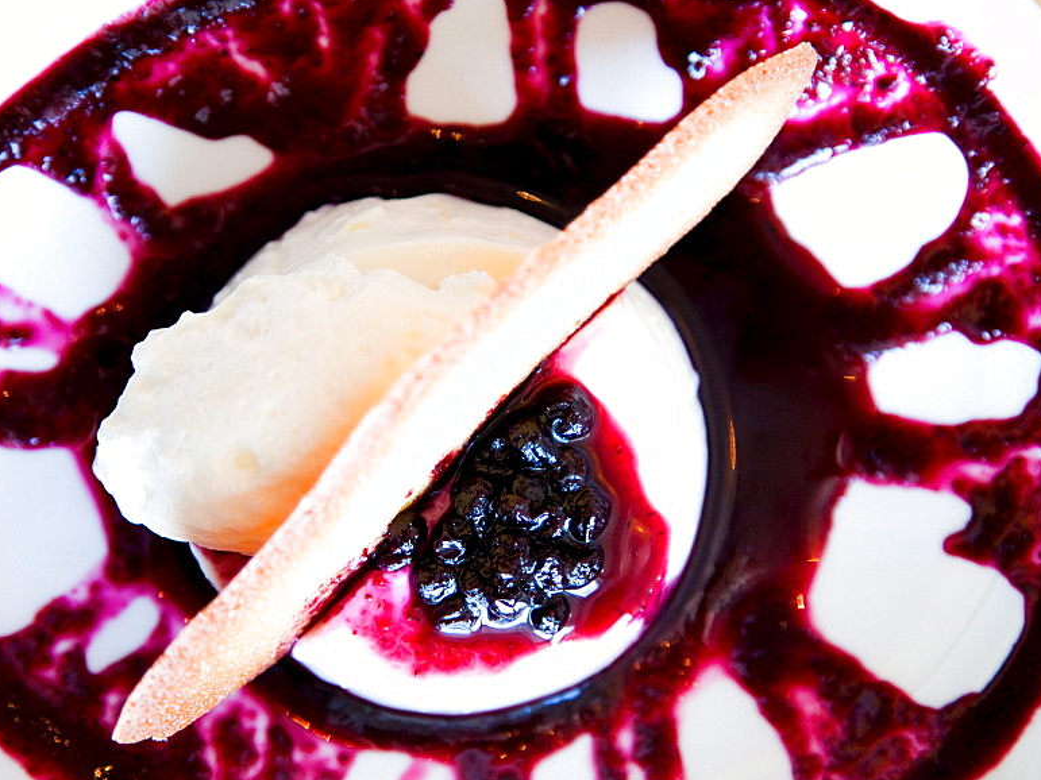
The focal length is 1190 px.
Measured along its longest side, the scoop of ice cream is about 6.5 cm.
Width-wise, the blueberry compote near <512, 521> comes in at 3.2 cm.
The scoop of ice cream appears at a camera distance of 15.6 cm.
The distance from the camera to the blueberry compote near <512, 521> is 17.3 cm.
